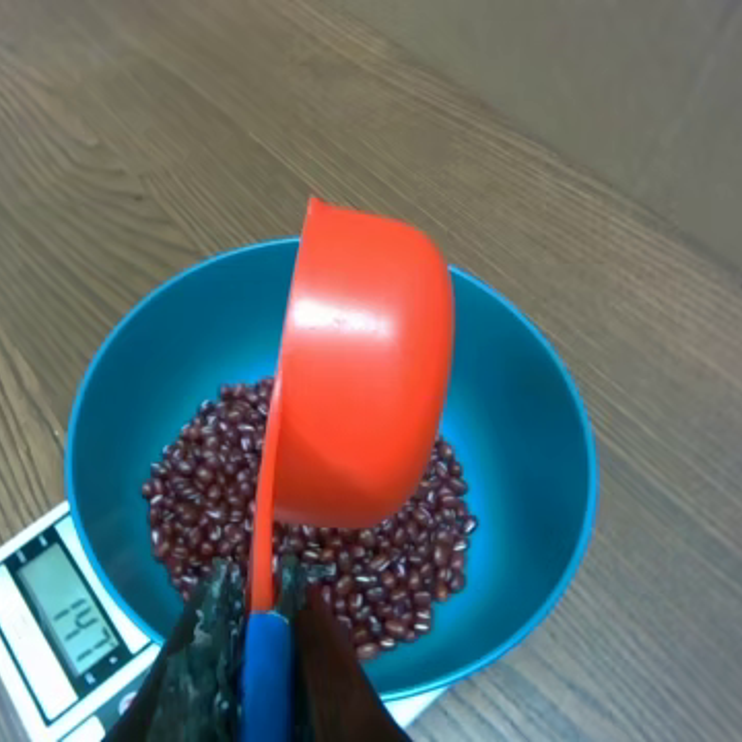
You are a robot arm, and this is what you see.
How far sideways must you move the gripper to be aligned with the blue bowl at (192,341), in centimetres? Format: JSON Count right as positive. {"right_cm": -3.5}
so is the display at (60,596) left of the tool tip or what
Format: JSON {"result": true}
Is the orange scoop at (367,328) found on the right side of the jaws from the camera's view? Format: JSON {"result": true}
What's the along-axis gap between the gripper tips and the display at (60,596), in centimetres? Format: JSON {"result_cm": 13.5}
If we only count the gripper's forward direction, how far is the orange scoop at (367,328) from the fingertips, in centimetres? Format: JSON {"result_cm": 3.6}
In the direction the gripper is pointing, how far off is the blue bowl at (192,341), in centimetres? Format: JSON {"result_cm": 17.9}
